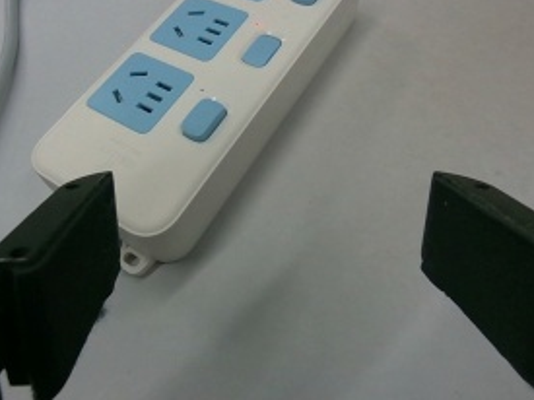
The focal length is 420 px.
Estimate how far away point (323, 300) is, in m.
0.150
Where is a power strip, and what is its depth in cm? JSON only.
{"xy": [171, 123], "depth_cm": 16.6}
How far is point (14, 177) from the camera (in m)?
0.196
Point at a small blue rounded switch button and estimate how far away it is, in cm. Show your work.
Location: (202, 121)
Edge pixels: (187, 136), (220, 103)
Size in the image = √((220 − 187)² + (136 − 103)²) = 47 px
Physical size ≈ 1.9 cm
Depth = focal length × physical size / size in the image = 420 × 1.9 / 47 = 17.0 cm
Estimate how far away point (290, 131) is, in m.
0.190
